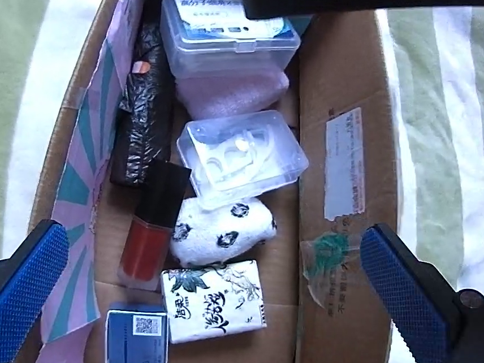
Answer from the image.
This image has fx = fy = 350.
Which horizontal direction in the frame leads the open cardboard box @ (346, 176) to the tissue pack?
left
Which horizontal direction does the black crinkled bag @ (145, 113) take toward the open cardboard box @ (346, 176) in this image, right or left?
right
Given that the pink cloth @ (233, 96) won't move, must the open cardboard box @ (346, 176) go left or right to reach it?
left
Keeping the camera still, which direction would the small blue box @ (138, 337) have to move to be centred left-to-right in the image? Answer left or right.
right
